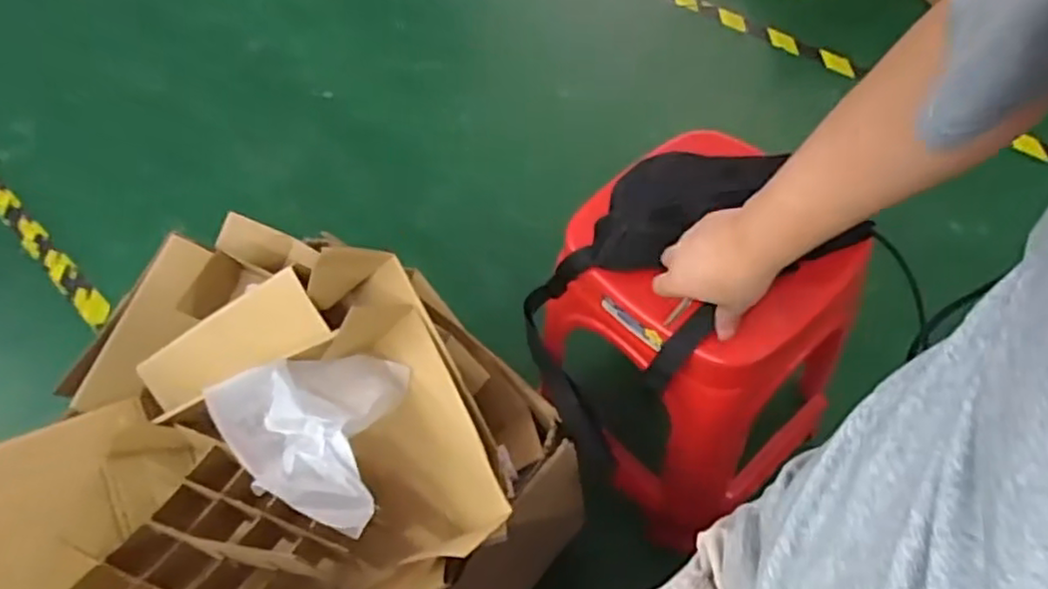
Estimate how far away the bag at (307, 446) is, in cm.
58.3
